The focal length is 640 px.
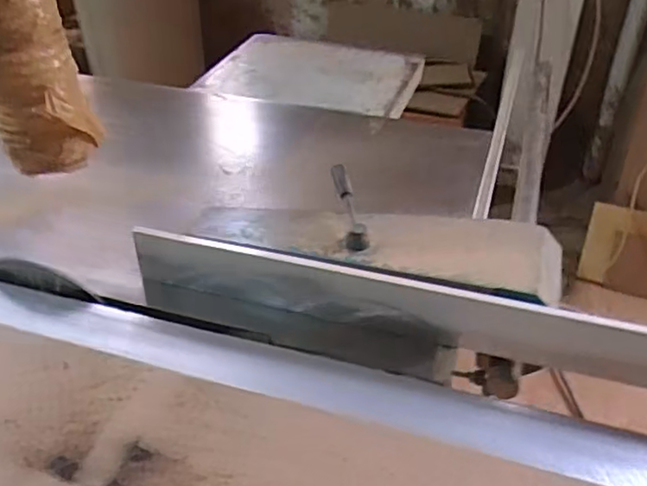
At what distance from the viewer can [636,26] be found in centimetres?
195.2

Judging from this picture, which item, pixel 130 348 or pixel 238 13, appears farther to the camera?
pixel 238 13

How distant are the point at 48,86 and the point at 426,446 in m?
0.543

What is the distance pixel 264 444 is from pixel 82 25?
80.83 inches

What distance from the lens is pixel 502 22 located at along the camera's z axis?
2120mm

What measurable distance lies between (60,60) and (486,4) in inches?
68.37

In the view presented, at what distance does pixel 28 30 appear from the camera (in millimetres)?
666

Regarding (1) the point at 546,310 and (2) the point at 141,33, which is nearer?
(1) the point at 546,310

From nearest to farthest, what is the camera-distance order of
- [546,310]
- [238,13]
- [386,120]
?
[546,310] → [386,120] → [238,13]

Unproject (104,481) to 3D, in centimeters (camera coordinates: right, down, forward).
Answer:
(-20.3, 22.1, 59.8)

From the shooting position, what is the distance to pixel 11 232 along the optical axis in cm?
98.1

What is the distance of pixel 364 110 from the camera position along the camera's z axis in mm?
1262

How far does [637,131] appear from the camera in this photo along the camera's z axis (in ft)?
6.344

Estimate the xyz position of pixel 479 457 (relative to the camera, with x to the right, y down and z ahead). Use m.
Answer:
(0.149, 0.204, 0.615)

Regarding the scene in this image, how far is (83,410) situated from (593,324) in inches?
22.15

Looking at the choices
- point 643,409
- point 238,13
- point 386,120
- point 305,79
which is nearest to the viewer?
point 386,120

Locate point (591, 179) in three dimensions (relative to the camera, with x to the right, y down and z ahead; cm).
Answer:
(94.8, -22.5, 228.0)

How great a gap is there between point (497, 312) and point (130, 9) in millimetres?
1923

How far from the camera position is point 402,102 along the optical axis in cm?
133.4

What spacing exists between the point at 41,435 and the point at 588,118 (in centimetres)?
210.3

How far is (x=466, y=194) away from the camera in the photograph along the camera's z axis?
1021mm

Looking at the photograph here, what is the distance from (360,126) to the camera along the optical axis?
1.207 metres

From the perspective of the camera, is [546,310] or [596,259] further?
[596,259]
